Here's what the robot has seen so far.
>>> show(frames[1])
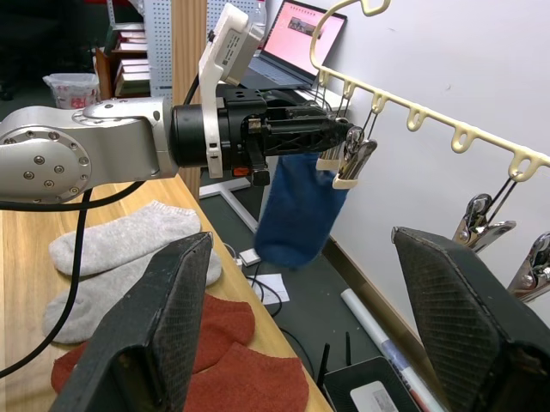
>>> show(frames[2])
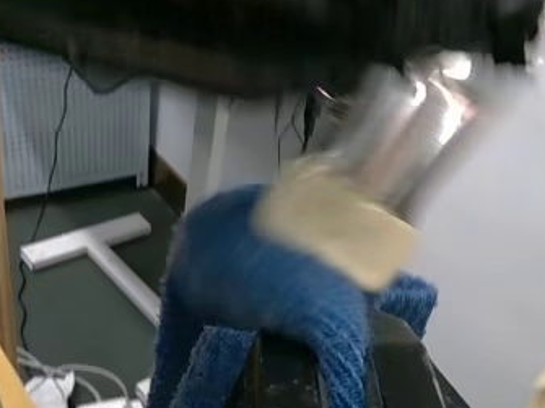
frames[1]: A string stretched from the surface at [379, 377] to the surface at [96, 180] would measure 96.1 cm.
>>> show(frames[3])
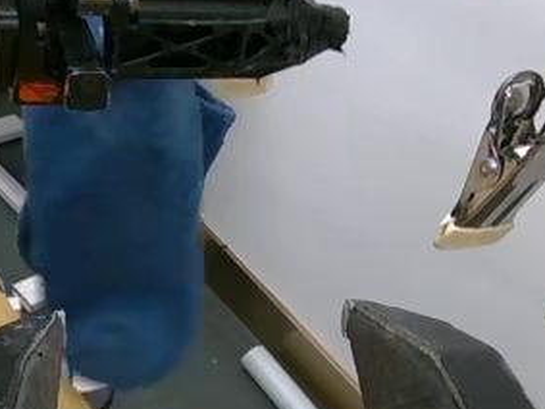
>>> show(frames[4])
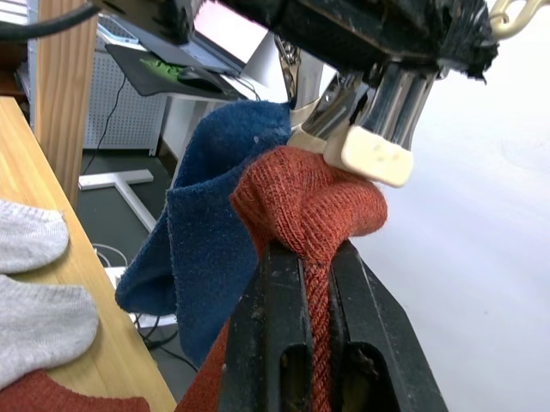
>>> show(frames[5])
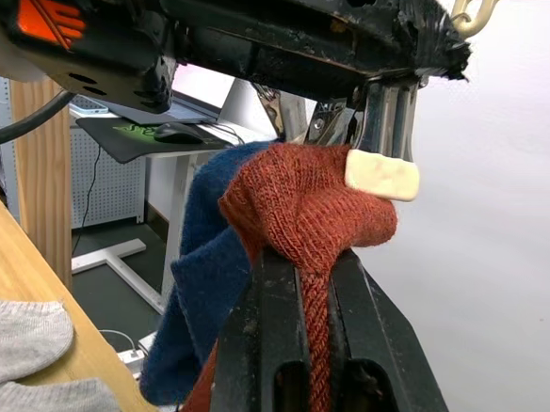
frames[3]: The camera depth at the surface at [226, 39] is 21.9 cm.
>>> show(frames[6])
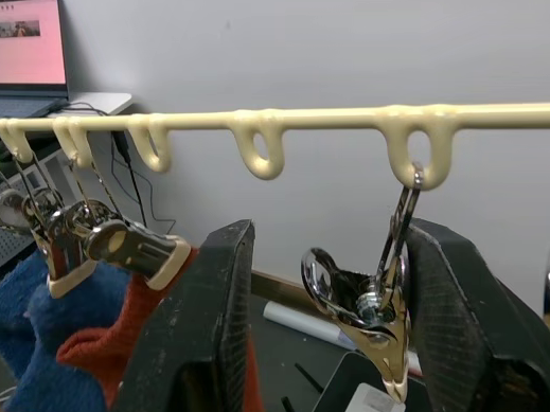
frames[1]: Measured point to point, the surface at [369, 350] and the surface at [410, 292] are 106.2 cm apart.
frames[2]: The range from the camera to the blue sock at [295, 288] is 7.8 cm.
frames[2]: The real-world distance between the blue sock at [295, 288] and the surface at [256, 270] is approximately 0.7 cm.
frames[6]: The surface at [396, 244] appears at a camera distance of 9.7 cm.
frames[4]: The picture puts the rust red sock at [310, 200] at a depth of 7.8 cm.
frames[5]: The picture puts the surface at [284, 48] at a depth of 8.5 cm.
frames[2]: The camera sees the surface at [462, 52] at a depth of 6.3 cm.
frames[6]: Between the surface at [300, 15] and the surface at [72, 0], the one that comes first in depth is the surface at [300, 15].
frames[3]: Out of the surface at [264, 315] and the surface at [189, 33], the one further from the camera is the surface at [264, 315].
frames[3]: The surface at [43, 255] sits 29.7 cm from the camera.
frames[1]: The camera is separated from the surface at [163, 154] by 22.9 cm.
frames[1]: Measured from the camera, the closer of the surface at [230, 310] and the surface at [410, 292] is the surface at [410, 292].
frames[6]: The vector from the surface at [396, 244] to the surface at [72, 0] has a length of 100.1 cm.
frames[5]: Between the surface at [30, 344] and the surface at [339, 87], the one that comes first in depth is the surface at [339, 87].
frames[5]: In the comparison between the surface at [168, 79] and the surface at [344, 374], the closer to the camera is the surface at [344, 374].
